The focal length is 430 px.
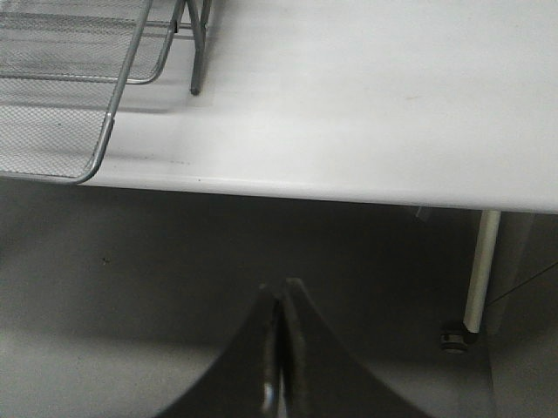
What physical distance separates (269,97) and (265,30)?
108 millimetres

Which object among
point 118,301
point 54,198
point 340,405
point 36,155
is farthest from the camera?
point 54,198

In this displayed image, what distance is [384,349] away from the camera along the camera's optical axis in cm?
108.6

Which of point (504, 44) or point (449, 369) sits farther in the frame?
point (449, 369)

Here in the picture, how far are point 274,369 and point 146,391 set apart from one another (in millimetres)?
1125

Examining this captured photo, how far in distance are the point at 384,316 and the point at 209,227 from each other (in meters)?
0.537

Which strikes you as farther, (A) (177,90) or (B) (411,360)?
(B) (411,360)

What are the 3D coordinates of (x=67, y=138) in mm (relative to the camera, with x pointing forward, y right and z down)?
(472, -228, -66)

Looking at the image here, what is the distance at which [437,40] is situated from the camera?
1.724 feet

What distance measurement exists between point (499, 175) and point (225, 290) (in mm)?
856

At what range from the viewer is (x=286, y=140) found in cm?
46.4

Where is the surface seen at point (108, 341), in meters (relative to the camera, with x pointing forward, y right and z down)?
(1.115, -0.432, 0.368)

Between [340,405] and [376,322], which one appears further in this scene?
[376,322]

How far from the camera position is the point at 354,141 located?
0.461m

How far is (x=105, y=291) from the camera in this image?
1173 millimetres

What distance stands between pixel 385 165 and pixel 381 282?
2.561 feet

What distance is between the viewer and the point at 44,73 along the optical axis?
45.8 cm

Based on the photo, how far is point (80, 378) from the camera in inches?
42.37

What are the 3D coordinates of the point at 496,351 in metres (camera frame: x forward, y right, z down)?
(0.958, 0.487, 0.338)

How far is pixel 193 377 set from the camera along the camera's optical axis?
1.070m

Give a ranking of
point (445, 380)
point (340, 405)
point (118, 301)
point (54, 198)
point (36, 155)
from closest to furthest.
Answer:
point (340, 405)
point (36, 155)
point (445, 380)
point (118, 301)
point (54, 198)

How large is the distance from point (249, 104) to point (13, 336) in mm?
1027

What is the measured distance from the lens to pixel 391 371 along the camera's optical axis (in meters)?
1.061
